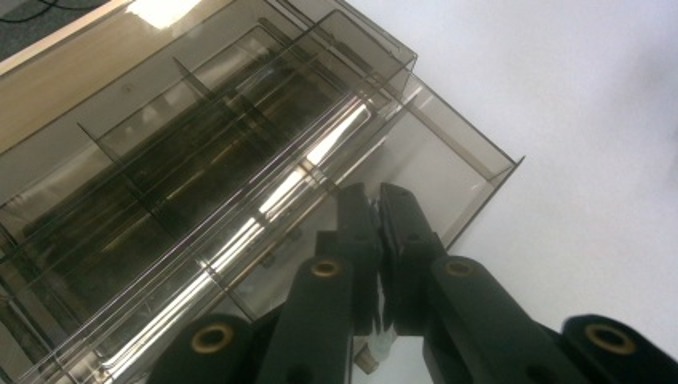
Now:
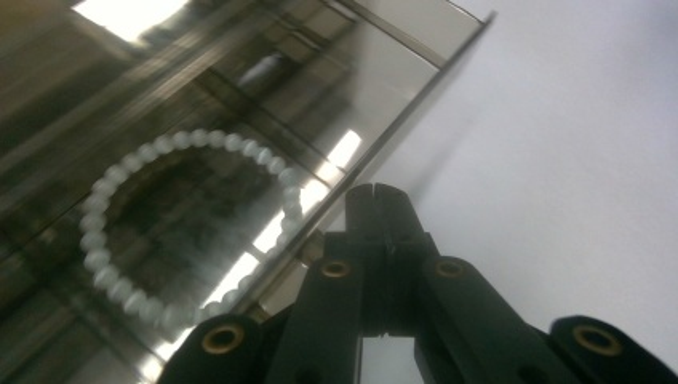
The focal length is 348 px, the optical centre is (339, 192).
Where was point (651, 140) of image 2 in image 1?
[623, 179]
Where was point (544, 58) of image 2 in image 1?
[542, 105]
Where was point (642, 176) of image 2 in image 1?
[609, 210]
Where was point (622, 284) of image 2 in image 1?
[580, 295]
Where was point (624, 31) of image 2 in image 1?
[615, 80]
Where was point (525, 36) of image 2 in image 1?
[528, 84]
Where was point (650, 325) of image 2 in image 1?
hidden
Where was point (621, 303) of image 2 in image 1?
[576, 309]
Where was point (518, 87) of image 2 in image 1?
[517, 130]
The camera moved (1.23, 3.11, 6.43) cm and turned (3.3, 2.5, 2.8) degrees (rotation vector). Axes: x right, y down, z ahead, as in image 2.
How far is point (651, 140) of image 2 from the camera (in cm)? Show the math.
Match in image 1: (623, 179)
Lens distortion: small
With the camera's turn undone = (623, 179) rotated by (-3.3, -2.5, -2.8) degrees = (598, 186)
Parallax in x = 598 - 651 = -53 px
Pixels from centre = 598 - 339 = 259 px
Depth = (focal length · move right - pixels from centre · move ahead) / parallax = (348 · 1.23 - 259 · 6.43) / (-53) = (428.04 - 1665.37) / (-53) = -1237.33 / (-53) = 23.3 cm
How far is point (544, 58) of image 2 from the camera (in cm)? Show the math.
Match in image 1: (542, 105)
Lens distortion: small
With the camera's turn undone = (542, 105) rotated by (-3.3, -2.5, -2.8) degrees = (516, 119)
Parallax in y = 119 - 58 = 61 px
Pixels from centre = 119 - 192 = -73 px
Depth = (focal length · move down - pixels from centre · move ahead) / parallax = (348 · 3.11 - (-73) · 6.43) / 61 = (1082.28 - (-469.39)) / 61 = 1551.67 / 61 = 25.4 cm
